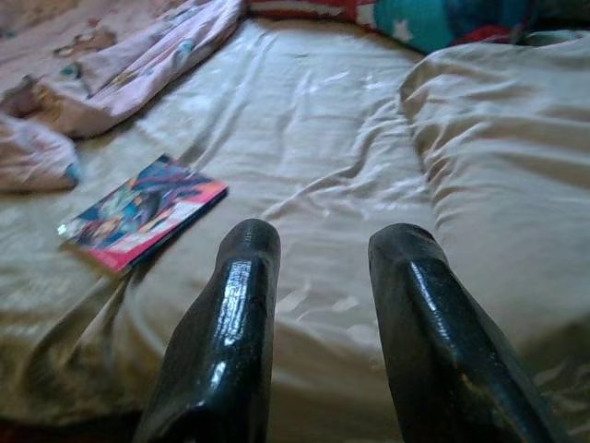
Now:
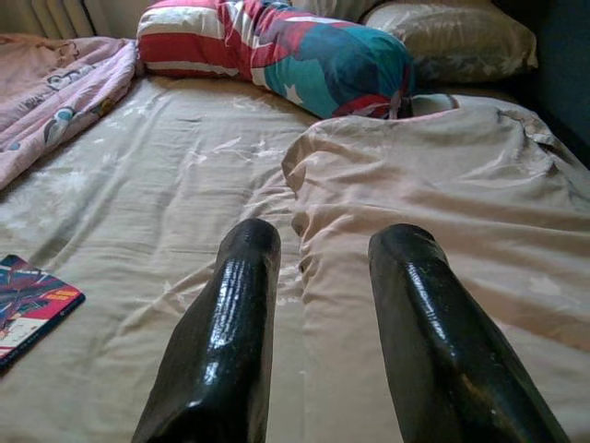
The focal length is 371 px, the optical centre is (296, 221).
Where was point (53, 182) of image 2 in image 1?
[183, 103]
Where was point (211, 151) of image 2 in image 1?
[322, 83]
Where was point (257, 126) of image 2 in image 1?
[364, 62]
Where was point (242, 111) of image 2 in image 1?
[348, 48]
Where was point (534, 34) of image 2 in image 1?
out of view
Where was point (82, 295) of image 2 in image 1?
[227, 189]
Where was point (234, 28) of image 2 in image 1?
out of view
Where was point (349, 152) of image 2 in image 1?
[477, 74]
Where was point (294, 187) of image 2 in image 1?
[410, 112]
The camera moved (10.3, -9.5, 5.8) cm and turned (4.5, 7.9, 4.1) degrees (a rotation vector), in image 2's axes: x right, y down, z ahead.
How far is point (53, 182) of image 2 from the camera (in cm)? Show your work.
In image 1: (183, 103)
Lens distortion: small
Without the rotation = (183, 103) rotated by (-4.5, -7.9, -4.1) degrees = (120, 139)
Parallax in x = 120 - 53 = 67 px
Pixels from centre = 120 - 296 = -176 px
Depth = (focal length * move right - pixels from centre * move ahead) / parallax = (371 * 10.3 - (-176) * 5.8) / 67 = (3821.3 - (-1020.8)) / 67 = 4842.1 / 67 = 72.3 cm
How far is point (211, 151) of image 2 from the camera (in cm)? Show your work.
In image 1: (322, 83)
Lens distortion: small
Without the rotation = (322, 83) rotated by (-4.5, -7.9, -4.1) degrees = (262, 115)
Parallax in x = 262 - 211 = 51 px
Pixels from centre = 262 - 296 = -34 px
Depth = (focal length * move right - pixels from centre * move ahead) / parallax = (371 * 10.3 - (-34) * 5.8) / 51 = (3821.3 - (-197.2)) / 51 = 4018.5 / 51 = 78.8 cm
